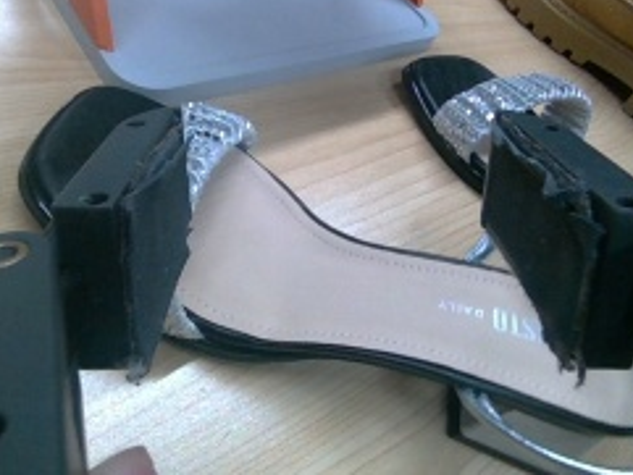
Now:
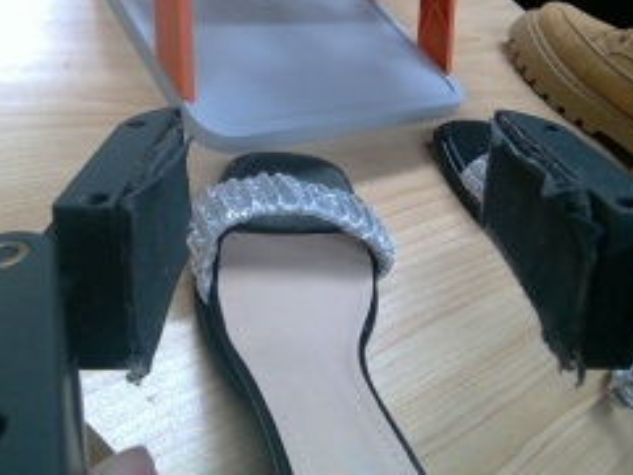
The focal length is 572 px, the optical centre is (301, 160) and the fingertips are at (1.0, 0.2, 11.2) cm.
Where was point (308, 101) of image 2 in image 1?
[255, 43]
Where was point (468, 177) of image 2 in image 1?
[441, 120]
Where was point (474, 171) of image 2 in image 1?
[447, 114]
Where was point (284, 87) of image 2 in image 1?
[227, 30]
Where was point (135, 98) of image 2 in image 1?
[45, 51]
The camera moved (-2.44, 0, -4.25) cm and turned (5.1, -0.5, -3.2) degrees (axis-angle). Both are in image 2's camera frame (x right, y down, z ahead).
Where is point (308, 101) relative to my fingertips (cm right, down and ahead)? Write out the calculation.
Same point in image 1: (255, 43)
Lens distortion: small
With the camera's turn undone = (255, 43) rotated by (-5.1, 0.5, 3.2) degrees = (266, 93)
Shift in x = 266 - 308 = -42 px
Pixels from centre = 266 - 301 = -35 px
Depth = (focal length * move right - pixels from centre * move ahead) / shift = (572 * (-2.44) - (-35) * (-4.25)) / (-42) = (-1395.68 - 148.75) / (-42) = -1544.43 / (-42) = 36.8 cm
Right of the camera = (x - centre x) * depth / focal length = (308 - 301) * 36.8 / 572 = 0.5 cm
Down from the camera = (y - centre y) * depth / focal length = (101 - 160) * 36.8 / 572 = -3.8 cm
From the fingertips = (right, down, depth) - fingertips = (0.5, -3.8, 36.8) - (1.0, 0.2, 11.2) = (-0.5, -4.0, 25.6) cm
If I closed now, would that point be between the fingertips? no
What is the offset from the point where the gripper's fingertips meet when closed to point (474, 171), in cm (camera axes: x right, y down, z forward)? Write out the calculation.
Same point in image 1: (447, 114)
Lens distortion: small
With the camera's turn undone = (447, 114) rotated by (-5.1, 0.5, 3.2) degrees = (453, 173)
Shift in x = 453 - 474 = -21 px
Pixels from centre = 453 - 301 = 152 px
Depth = (focal length * move right - pixels from centre * move ahead) / shift = (572 * (-2.44) - 152 * (-4.25)) / (-21) = (-1395.68 - (-646)) / (-21) = -749.68 / (-21) = 35.7 cm
Right of the camera = (x - centre x) * depth / focal length = (474 - 301) * 35.7 / 572 = 10.8 cm
Down from the camera = (y - centre y) * depth / focal length = (171 - 160) * 35.7 / 572 = 0.7 cm
From the fingertips = (right, down, depth) - fingertips = (10.8, 0.7, 35.7) - (1.0, 0.2, 11.2) = (9.8, 0.5, 24.5) cm
If I closed now, would that point be between the fingertips? no
